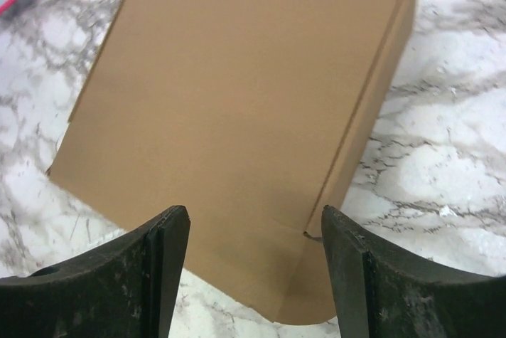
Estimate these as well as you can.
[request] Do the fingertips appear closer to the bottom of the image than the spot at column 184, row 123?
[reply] yes
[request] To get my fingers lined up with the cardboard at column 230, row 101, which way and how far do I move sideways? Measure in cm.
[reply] left by 2.0
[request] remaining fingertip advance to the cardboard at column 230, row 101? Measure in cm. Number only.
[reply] 10.5
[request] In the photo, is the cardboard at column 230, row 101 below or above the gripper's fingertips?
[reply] above
